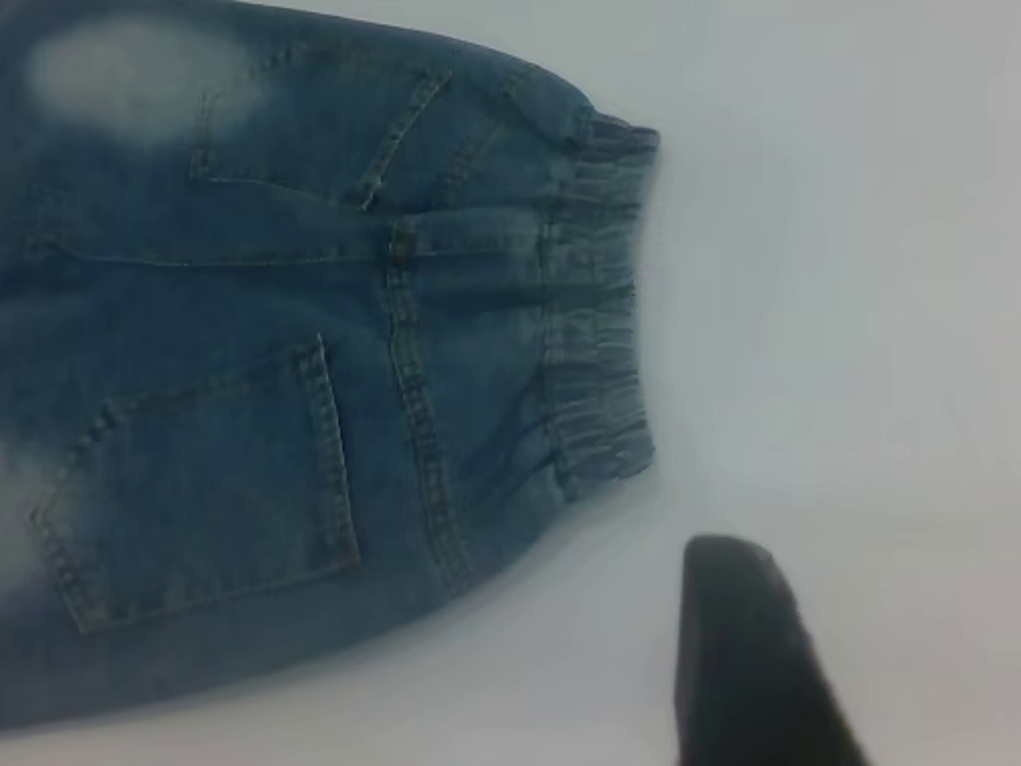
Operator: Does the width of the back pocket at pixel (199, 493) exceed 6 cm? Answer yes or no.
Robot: yes
